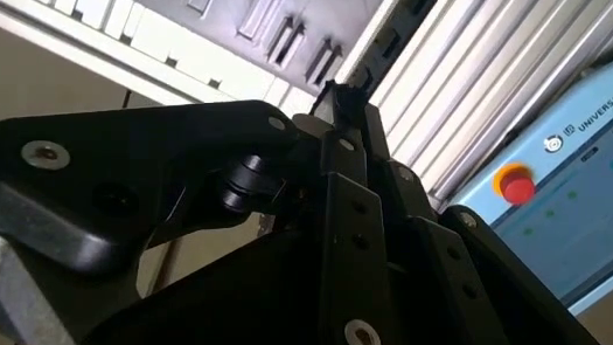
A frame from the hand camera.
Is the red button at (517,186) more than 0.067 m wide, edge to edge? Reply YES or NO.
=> NO.
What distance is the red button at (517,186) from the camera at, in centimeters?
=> Approximately 40.6 cm.
